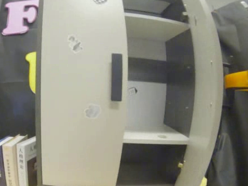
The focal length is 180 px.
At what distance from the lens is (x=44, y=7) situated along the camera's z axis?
1.682 feet

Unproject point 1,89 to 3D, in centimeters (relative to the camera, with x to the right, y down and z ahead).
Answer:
(-74.4, -5.3, 91.4)

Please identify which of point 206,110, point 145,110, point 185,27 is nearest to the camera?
point 206,110

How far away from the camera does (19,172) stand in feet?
1.80

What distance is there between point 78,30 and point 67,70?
153 mm

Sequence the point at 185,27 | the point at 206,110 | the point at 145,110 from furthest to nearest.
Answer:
the point at 145,110 > the point at 185,27 > the point at 206,110

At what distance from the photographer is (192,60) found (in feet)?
2.08

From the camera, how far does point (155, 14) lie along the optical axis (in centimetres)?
86.2

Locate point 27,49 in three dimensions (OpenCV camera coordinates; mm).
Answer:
(-582, -341, 994)

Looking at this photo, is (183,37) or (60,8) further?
(183,37)

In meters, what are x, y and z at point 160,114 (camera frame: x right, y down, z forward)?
(0.189, 0.114, 0.897)

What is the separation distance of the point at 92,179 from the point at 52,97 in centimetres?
34.2

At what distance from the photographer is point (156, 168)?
77.3 cm

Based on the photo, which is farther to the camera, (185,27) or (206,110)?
(185,27)

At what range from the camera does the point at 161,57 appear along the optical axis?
89.1 centimetres

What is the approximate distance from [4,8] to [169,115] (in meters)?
1.34

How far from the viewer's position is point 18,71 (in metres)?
0.96

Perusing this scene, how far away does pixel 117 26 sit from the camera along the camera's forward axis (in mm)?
546

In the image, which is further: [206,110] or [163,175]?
[163,175]

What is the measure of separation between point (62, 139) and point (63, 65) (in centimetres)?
26.3

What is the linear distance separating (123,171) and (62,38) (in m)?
0.64

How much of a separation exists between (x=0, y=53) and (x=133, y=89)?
0.87m

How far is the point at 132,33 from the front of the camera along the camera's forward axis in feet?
2.58
